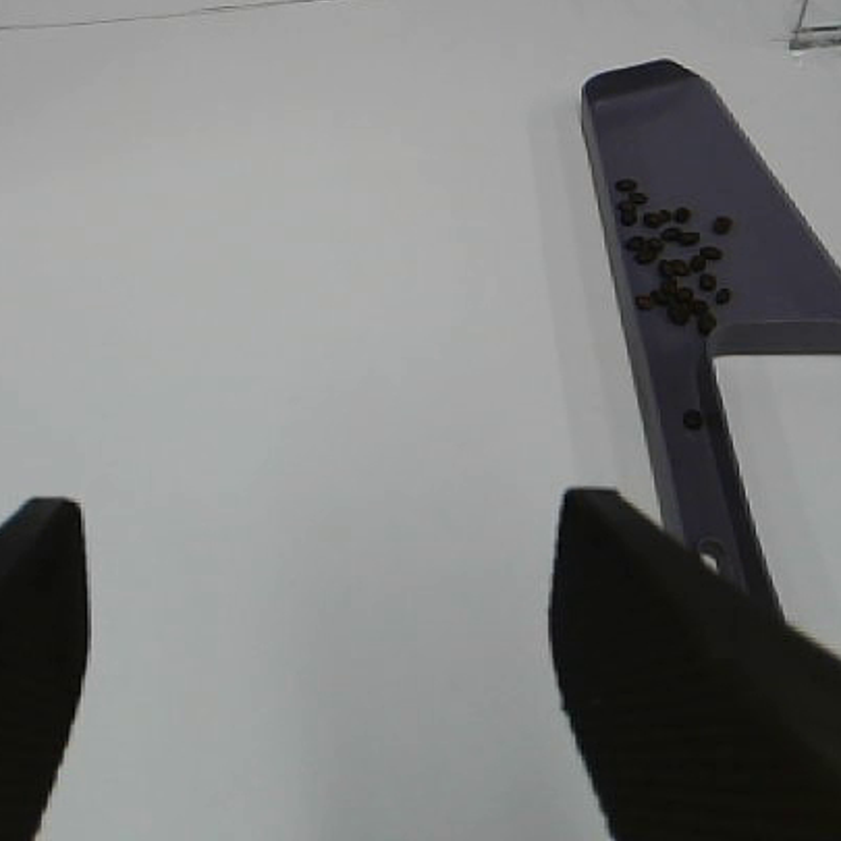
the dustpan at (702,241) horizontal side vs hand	right
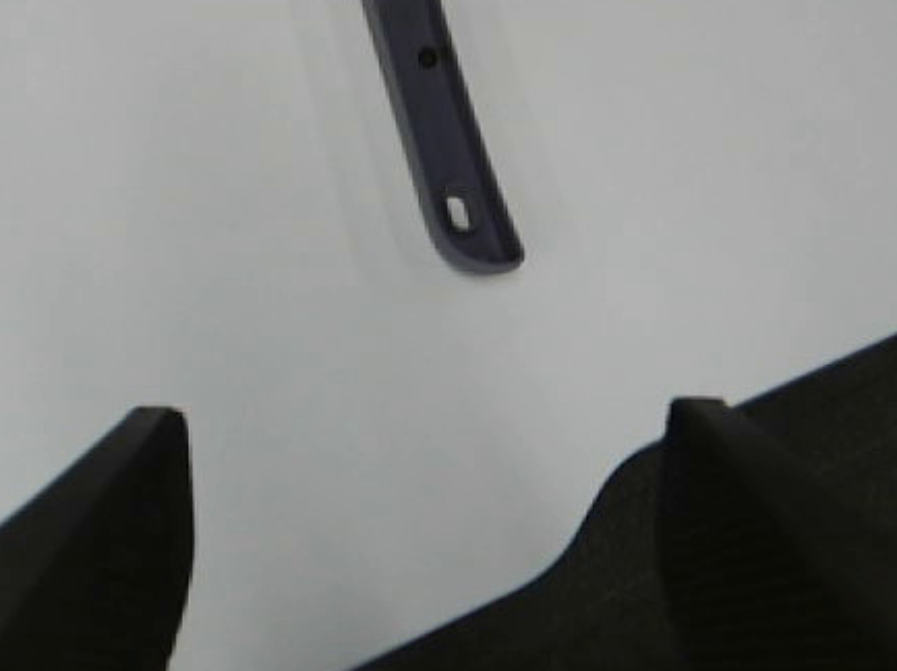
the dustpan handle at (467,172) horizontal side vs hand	right
